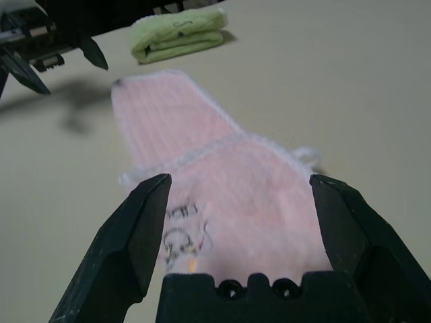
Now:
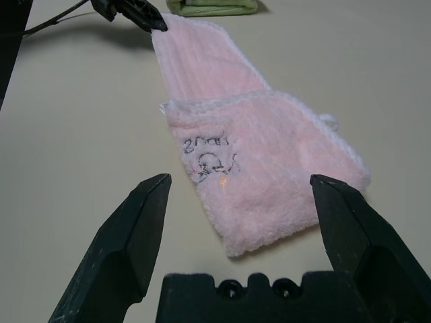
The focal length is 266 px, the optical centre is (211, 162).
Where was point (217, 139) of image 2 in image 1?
[184, 208]
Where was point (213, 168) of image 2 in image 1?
[181, 248]
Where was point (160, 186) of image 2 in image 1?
on the gripper
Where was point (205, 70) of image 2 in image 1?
[168, 124]
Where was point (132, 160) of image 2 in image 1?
hidden
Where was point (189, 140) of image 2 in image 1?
hidden
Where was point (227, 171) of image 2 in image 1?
[197, 249]
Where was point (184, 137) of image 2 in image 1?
hidden
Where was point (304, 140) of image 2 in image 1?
[283, 189]
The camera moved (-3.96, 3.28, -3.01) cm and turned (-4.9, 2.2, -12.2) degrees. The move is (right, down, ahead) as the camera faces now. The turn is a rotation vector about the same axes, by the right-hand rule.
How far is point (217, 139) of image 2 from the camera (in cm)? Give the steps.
Match in image 1: (184, 208)
Lens distortion: small
Without the rotation = (184, 208) rotated by (4.9, -2.2, 12.2) degrees = (167, 177)
Disparity in x = 167 - 217 = -50 px
Pixels from centre = 167 - 211 = -44 px
Depth = (focal length * move right - pixels from centre * move ahead) / disparity = (266 * (-3.96) - (-44) * (-3.01)) / (-50) = (-1053.36 - 132.44) / (-50) = -1185.8 / (-50) = 23.7 cm
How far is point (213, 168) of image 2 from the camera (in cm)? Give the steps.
Match in image 1: (181, 248)
Lens distortion: small
Without the rotation = (181, 248) rotated by (4.9, -2.2, 12.2) degrees = (157, 215)
Disparity in x = 157 - 213 = -56 px
Pixels from centre = 157 - 211 = -54 px
Depth = (focal length * move right - pixels from centre * move ahead) / disparity = (266 * (-3.96) - (-54) * (-3.01)) / (-56) = (-1053.36 - 162.54) / (-56) = -1215.9 / (-56) = 21.7 cm
